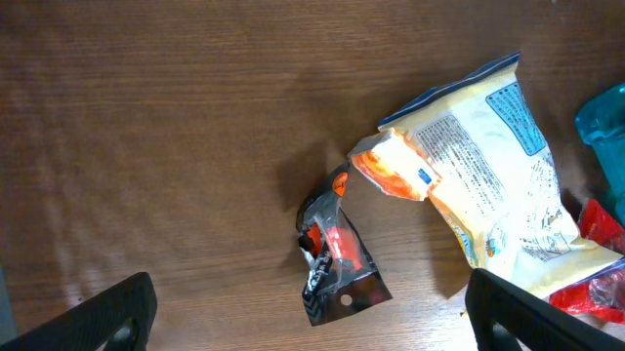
distance from camera to the surface at 203,49: 10.8 inches.
the surface at 79,58 observed depth: 10.5 inches.
closer to camera (the surface at 123,286 vs the surface at 222,269): The surface at 123,286.
